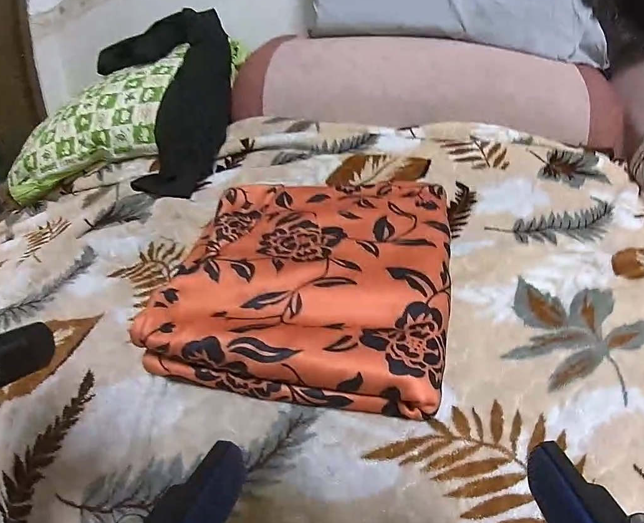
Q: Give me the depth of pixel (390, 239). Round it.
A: 0.35 meters
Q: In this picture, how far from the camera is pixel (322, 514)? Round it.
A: 0.19 meters
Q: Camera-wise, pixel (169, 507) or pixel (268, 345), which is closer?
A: Pixel (169, 507)
